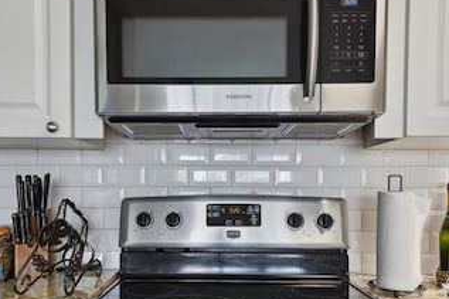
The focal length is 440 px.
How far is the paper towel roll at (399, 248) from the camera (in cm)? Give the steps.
Endpoints: (404, 191), (400, 292)
Actual size ≈ 28.2 cm
Size in the image = √((404 - 400)² + (292 - 191)²) = 101 px
Depth = focal length × actual size / size in the image = 440 × 28.2 / 101 = 122.9 cm
